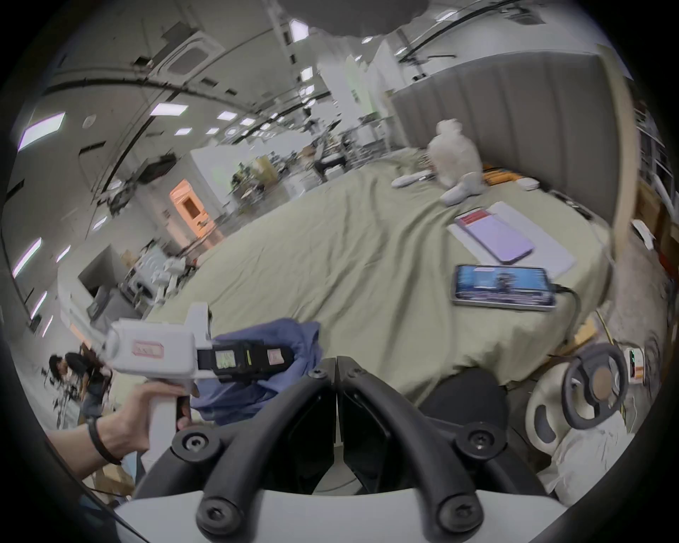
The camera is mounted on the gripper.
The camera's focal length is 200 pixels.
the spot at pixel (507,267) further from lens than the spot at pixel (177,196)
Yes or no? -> No
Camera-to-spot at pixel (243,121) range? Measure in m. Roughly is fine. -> Seen from the camera, the spot at pixel (243,121) lies at a depth of 5.2 m.
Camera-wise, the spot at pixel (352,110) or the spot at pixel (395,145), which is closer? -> Comparing the spot at pixel (352,110) with the spot at pixel (395,145), the nearer to the camera is the spot at pixel (395,145).
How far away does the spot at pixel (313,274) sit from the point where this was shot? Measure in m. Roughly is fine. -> In camera coordinates, the spot at pixel (313,274) has a depth of 0.4 m.
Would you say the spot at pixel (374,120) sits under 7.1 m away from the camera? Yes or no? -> Yes
